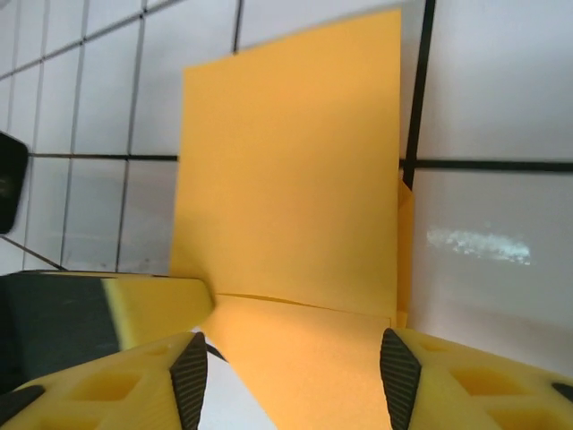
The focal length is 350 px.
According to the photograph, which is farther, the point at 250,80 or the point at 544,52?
the point at 250,80

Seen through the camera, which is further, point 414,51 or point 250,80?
point 250,80

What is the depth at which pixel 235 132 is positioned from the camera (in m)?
0.15

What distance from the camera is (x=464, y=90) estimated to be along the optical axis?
116mm

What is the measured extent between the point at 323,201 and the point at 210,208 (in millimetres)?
52

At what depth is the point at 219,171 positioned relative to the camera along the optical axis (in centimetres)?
15.2

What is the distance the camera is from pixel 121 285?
12.2cm

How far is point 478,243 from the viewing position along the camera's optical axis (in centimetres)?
11.1

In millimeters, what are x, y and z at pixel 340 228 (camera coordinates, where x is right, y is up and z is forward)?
(19, -4, 125)

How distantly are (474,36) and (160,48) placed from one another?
0.624ft

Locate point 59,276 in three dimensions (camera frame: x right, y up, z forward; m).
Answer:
(-0.078, -0.020, 0.120)

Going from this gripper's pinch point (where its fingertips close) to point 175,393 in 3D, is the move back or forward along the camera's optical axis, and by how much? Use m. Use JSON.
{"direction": "back", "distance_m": 0.021}

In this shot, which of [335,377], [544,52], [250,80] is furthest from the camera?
[250,80]

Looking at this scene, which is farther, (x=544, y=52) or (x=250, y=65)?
(x=250, y=65)

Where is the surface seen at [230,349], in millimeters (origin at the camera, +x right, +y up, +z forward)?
(-23, -54, 145)

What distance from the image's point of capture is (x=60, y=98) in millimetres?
332

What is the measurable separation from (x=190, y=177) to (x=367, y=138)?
82mm

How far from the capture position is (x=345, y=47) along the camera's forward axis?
0.13 m

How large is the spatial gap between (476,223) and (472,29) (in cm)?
6.4

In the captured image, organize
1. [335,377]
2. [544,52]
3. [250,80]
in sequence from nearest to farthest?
[544,52]
[335,377]
[250,80]

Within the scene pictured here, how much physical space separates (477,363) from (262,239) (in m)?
0.09

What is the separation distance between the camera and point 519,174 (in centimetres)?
10.5

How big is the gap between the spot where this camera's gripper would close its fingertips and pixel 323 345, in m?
0.04

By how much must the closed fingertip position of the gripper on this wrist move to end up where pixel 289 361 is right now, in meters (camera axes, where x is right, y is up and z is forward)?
(-0.001, -0.020, 0.041)

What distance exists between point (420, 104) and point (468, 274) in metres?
0.06

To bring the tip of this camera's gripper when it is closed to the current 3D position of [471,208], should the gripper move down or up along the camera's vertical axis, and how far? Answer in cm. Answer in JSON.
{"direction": "up", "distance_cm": 3.8}

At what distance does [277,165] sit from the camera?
13.8 centimetres
